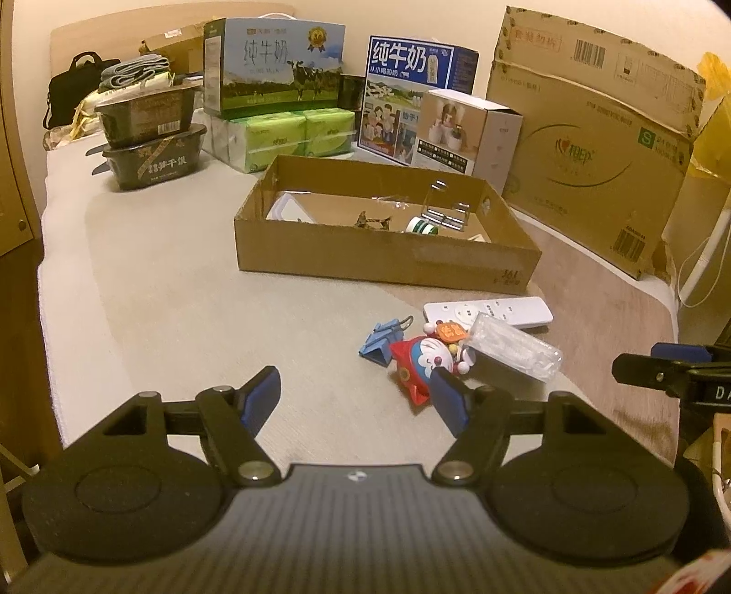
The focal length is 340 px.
Depth estimate for the spot at pixel (x=323, y=244), please. Reply in plain English. The distance between the camera and the spot at pixel (x=323, y=244) comes out to 33.8cm.
quick check: the spot at pixel (x=571, y=338) or the spot at pixel (x=218, y=38) closer to cam? Reply in plain English. Between the spot at pixel (x=571, y=338) and the spot at pixel (x=218, y=38), the one that comes first in depth is the spot at pixel (x=571, y=338).
Guess how far the spot at pixel (x=327, y=108) is from the lens. Reply in plain English. The distance from the camera to the spot at pixel (x=327, y=108) is 67.8cm.
